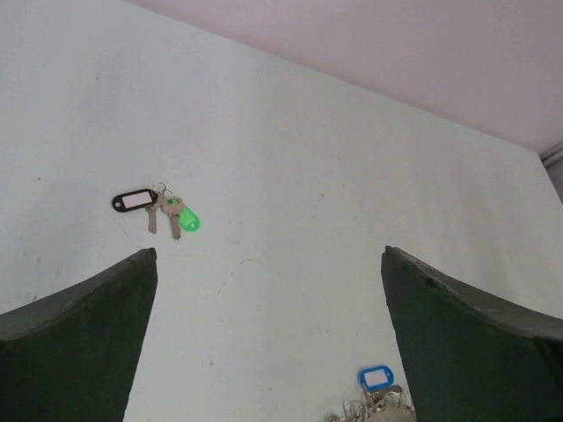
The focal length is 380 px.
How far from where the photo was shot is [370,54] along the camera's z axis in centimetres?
67.0

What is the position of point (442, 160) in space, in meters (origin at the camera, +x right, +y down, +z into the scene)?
(0.302, -0.095, 0.714)

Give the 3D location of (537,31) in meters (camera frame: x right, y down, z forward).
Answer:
(0.433, -0.304, 0.643)

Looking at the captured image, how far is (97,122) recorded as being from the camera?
1.443 ft

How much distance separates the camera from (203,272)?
408 millimetres

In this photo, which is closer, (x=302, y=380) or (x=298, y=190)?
(x=302, y=380)

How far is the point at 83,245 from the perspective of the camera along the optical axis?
0.367m

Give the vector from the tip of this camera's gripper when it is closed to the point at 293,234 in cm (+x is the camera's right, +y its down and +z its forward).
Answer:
(2.0, 1.1, 33.6)

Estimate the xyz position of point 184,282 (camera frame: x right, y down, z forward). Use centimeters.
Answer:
(-10.2, 7.5, 39.3)

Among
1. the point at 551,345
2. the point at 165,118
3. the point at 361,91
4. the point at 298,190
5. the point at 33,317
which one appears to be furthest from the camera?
the point at 361,91

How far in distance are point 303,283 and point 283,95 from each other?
1.035 ft

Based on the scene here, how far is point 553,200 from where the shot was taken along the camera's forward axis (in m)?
0.825

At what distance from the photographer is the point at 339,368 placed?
42.2 centimetres

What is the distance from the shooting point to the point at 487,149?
810 millimetres

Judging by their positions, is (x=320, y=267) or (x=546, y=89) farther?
(x=546, y=89)

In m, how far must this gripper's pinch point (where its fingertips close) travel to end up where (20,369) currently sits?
0.093

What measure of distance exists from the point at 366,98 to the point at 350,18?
0.148 m

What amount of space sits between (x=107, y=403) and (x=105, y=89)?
453 millimetres

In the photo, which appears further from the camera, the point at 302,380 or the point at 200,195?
the point at 200,195

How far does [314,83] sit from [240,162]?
9.90 inches

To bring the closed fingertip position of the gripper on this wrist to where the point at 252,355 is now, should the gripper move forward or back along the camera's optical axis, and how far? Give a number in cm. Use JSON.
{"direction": "forward", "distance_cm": 23.8}

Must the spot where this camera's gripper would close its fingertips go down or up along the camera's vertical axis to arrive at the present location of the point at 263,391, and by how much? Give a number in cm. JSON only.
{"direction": "down", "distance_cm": 16.1}

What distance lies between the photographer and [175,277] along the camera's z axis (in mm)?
392

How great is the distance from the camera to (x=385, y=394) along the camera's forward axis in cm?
42.9

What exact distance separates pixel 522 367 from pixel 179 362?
1.112ft

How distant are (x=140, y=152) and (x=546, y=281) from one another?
2.295 ft

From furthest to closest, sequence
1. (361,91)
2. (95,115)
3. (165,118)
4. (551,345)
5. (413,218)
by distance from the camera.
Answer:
(361,91) > (413,218) > (165,118) > (95,115) > (551,345)
